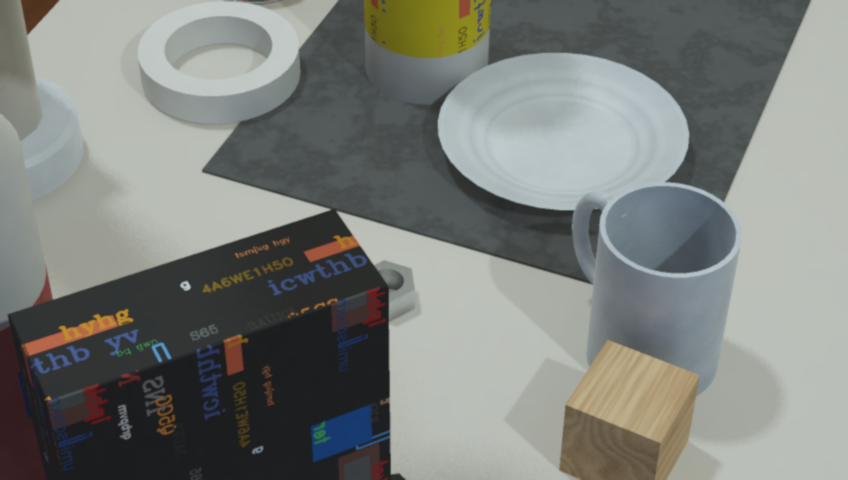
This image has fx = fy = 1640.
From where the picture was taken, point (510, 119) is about 44.5in away.
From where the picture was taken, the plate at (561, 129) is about 44.2in away.
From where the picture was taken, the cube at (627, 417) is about 34.1in away.
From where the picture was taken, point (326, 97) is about 45.4in away.
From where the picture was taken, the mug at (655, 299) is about 35.0in away.
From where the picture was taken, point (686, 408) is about 34.9in away.
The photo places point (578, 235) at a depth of 38.5in.
